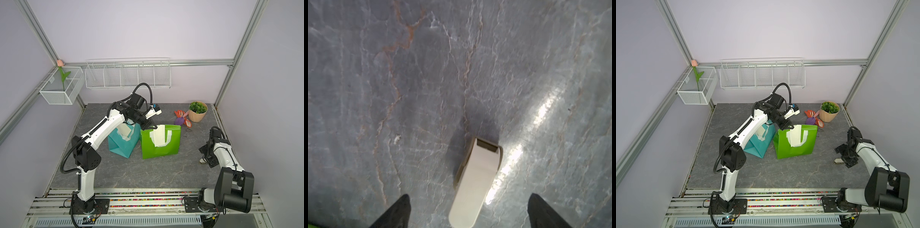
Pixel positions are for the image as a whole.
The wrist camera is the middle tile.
Robot: what's my move to the beige stapler seen at x=476, y=181 in my own frame, on all axes (centimetres)? Just the number. Count left and up and forward as positive. (-0.5, 0.4, 1.4)
